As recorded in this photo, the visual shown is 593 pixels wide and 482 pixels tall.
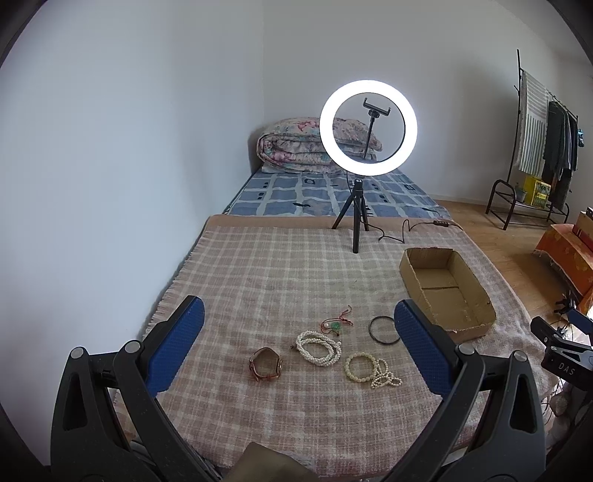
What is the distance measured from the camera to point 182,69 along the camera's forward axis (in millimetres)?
452

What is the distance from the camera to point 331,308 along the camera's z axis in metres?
0.461

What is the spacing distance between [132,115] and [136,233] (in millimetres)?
247

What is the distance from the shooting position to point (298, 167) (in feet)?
4.342

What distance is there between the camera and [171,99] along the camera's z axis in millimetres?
442

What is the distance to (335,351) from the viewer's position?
371mm

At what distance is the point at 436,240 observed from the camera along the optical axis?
0.679 meters

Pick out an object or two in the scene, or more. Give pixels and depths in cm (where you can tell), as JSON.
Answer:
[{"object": "coiled white bead necklace", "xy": [319, 343]}, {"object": "green pendant", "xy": [335, 325], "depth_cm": 42.0}, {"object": "black bangle", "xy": [384, 330]}, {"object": "folded quilt", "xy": [297, 147], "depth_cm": 126.3}, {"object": "tripod", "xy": [358, 208], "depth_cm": 62.8}, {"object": "brown watch", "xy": [265, 364], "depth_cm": 34.6}]

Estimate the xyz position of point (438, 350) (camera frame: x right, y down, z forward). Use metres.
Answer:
(0.052, 0.043, 0.065)

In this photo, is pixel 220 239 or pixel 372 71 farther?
pixel 372 71

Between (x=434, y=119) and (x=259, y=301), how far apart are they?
77.12 inches

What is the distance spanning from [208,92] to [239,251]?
56.0 centimetres

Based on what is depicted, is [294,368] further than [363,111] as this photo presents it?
No

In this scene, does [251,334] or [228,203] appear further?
[228,203]

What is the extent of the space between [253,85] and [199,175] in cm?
89.7

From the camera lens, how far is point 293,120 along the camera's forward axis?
1.305 m

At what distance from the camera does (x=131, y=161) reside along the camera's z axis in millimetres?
353

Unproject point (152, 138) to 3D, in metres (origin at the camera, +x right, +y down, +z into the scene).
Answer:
(-0.326, -0.214, 0.405)
